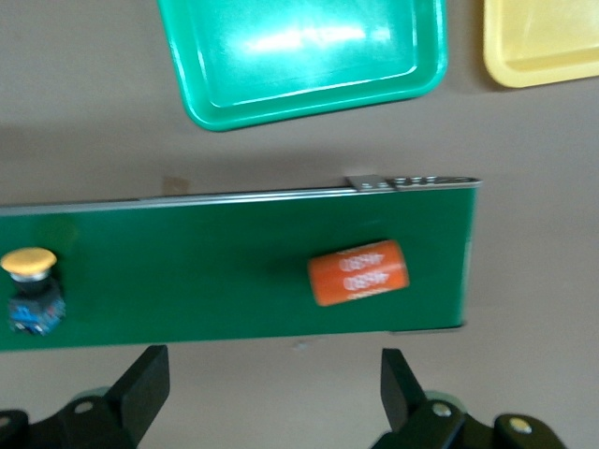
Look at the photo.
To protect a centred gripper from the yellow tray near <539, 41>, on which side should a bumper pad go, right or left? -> Right.
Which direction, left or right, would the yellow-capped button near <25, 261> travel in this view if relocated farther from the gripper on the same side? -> Left.
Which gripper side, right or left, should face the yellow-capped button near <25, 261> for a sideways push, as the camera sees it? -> Left.
